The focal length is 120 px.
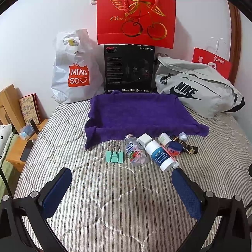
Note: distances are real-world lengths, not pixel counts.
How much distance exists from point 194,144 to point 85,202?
330mm

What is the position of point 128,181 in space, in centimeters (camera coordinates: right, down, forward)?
(0.5, 11.9, 23.5)

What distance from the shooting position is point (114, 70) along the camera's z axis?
47.5cm

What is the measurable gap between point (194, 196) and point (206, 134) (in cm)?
34.8

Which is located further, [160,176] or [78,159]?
[78,159]

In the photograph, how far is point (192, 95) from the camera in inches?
16.48

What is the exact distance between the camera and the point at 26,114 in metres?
0.619

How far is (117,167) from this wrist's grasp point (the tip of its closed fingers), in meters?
0.147

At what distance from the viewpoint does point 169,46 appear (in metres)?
0.399

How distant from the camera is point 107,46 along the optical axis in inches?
15.73

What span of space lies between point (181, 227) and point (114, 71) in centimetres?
56.6

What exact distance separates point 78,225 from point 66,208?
0.043 metres

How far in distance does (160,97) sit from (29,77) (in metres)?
0.772

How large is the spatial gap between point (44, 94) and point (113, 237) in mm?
797

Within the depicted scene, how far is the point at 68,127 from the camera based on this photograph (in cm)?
37.2

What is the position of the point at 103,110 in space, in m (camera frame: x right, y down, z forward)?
(-0.083, -0.059, 0.431)

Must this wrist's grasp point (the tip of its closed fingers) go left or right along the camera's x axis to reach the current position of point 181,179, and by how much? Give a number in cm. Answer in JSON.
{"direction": "right", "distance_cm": 5.3}

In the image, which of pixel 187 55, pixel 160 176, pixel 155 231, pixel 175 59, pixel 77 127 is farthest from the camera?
pixel 187 55

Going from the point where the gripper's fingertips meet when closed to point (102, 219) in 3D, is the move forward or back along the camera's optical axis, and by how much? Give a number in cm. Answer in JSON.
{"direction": "forward", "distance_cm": 4.2}

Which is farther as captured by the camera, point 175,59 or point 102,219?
point 175,59

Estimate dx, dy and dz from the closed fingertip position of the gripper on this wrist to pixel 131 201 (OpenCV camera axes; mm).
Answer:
(15, 105, 73)

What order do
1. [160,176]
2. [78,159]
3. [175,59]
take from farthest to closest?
[175,59] → [78,159] → [160,176]

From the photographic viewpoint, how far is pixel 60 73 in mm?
400

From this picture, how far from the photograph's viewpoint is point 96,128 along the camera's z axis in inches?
12.16

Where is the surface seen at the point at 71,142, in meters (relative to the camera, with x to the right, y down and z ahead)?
(-0.158, 0.046, 0.320)

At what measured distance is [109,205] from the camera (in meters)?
0.193

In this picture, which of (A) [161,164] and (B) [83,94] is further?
(B) [83,94]
